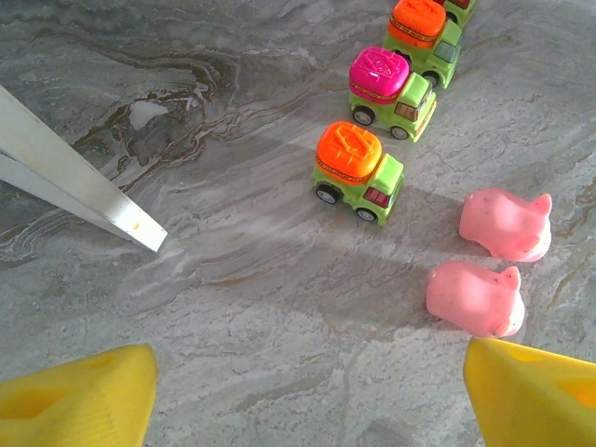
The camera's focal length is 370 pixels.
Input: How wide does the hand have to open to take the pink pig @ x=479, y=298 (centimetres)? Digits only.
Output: 4.3
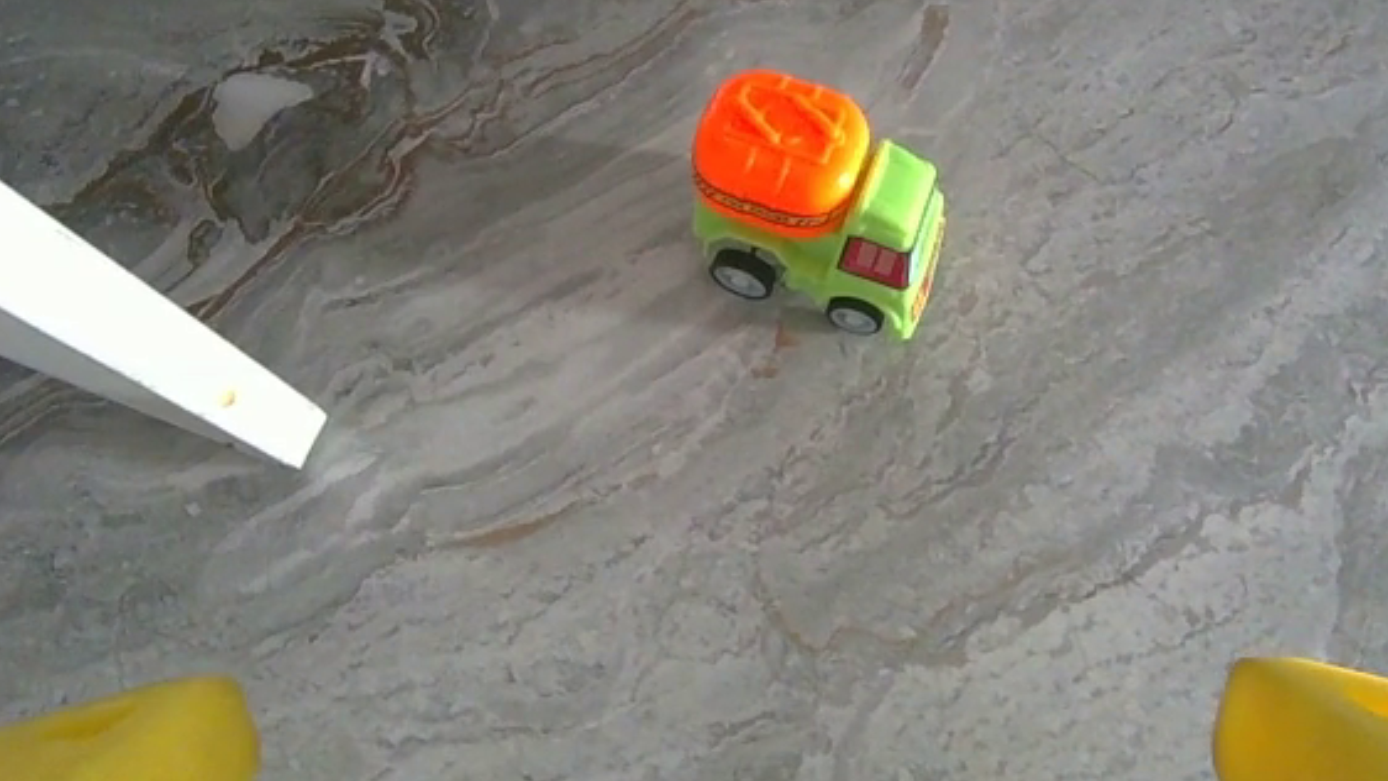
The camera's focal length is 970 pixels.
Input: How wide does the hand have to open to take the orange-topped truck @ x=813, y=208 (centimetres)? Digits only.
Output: 4.7
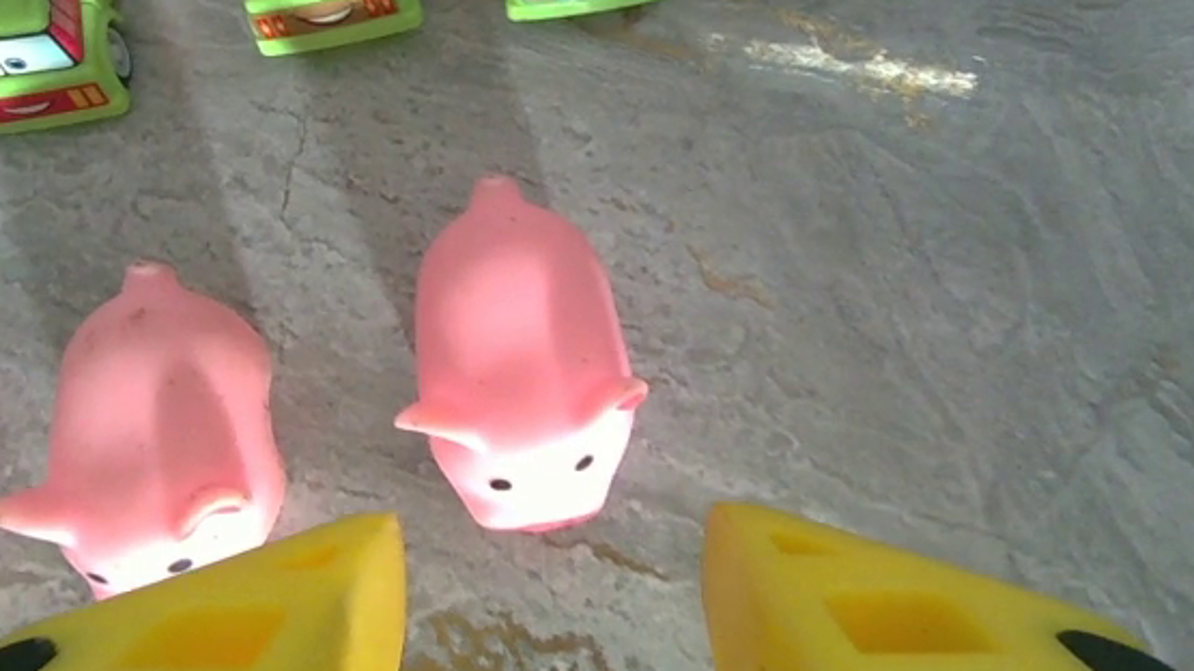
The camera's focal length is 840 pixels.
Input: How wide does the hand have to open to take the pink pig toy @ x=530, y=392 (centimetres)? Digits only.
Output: 3.1
